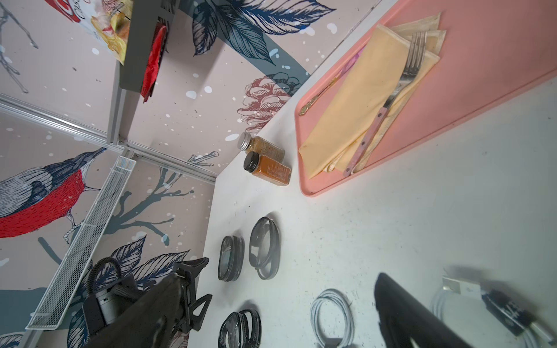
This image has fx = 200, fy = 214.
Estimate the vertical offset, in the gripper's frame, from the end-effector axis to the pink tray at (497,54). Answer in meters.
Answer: 0.100 meters up
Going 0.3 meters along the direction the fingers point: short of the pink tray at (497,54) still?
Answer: no
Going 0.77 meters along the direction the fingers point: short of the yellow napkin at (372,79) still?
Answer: no
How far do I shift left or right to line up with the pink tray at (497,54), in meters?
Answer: 0.249 meters to the right
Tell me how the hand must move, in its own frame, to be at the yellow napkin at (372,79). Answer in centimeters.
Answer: 16.5 centimeters to the right, 7.1 centimeters up, 31.4 centimeters forward
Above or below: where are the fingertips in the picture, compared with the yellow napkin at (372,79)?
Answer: below
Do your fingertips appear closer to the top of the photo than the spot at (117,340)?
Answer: yes
